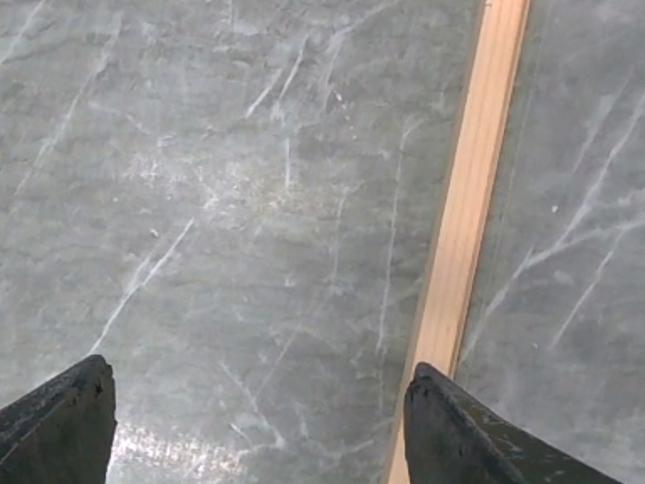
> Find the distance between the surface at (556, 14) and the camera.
Approx. 31.0 cm.
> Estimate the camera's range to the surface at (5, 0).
Approx. 30.9 cm.
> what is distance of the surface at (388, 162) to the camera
Approx. 30.9 cm.
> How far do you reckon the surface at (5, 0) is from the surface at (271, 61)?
Approx. 11.7 cm.
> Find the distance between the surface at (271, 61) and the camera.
Approx. 30.9 cm.
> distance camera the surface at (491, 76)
Approx. 28.8 cm.
